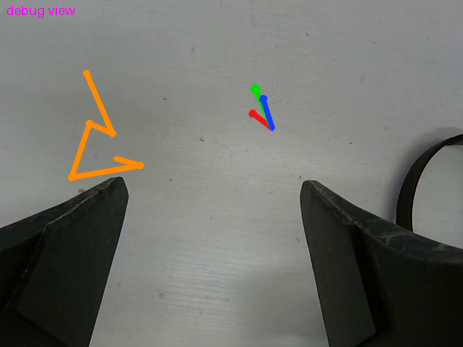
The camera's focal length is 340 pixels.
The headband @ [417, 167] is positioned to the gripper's right.
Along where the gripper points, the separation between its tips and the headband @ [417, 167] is 10.7 cm.
